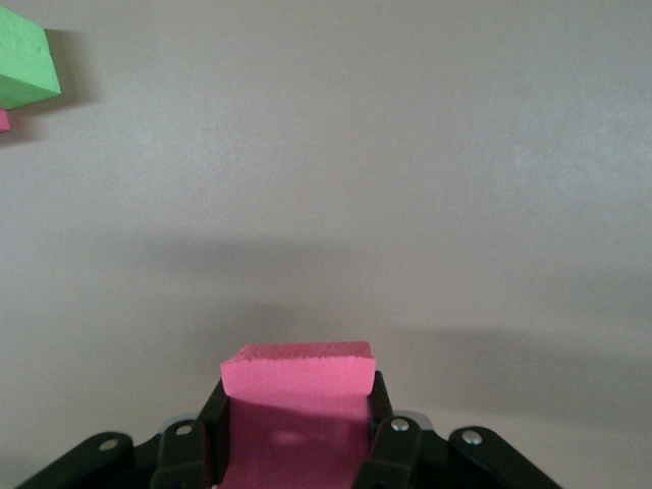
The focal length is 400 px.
At what distance from the camera does the point at (538, 390) appear?
[1] 14.0 cm [2] 20.3 cm [3] 29.4 cm
3
Out of the pink block at (296, 380) and the point at (226, 145), which one is the farther away?
[1] the point at (226, 145) [2] the pink block at (296, 380)
1
Depth of the point at (6, 234) from the viewer?
[1] 18.2 cm [2] 37.8 cm [3] 161.8 cm [4] 78.2 cm
2
In this image, is the point at (633, 140) over 13 cm away from the camera?
[1] Yes [2] No
1
